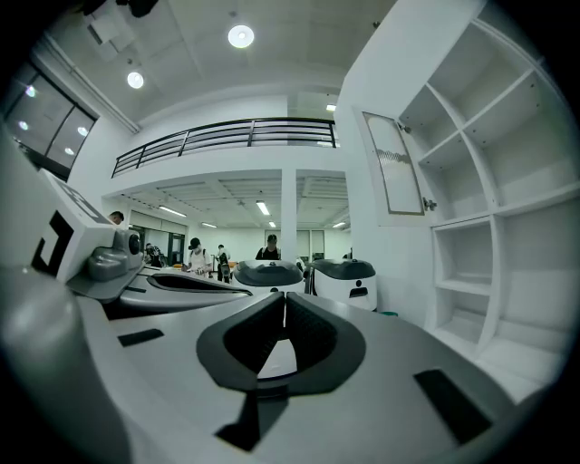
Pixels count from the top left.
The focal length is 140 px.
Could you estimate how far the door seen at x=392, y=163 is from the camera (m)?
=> 0.49
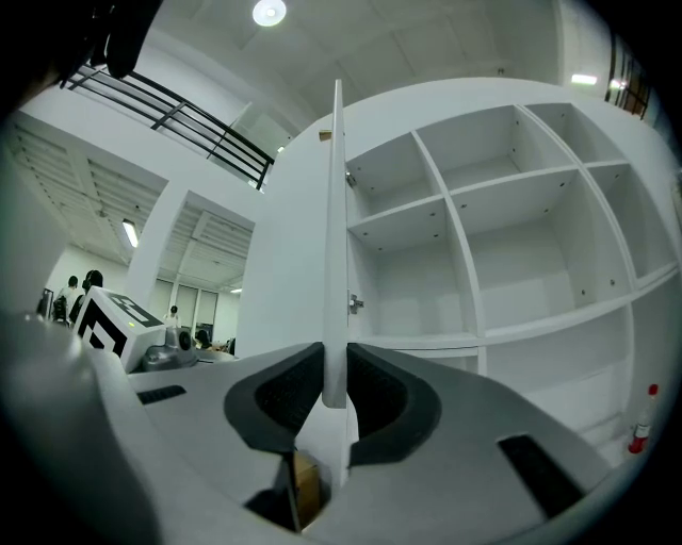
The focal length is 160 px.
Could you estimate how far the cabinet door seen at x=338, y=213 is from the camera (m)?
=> 0.13
